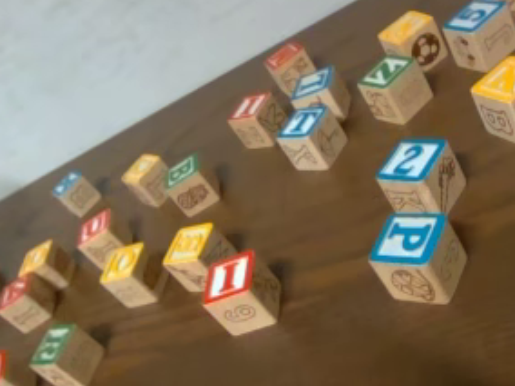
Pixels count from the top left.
[INFO] the cube at (419,252) width across: 44 millimetres
[INFO] depth to the cube at (419,252): 257 millimetres
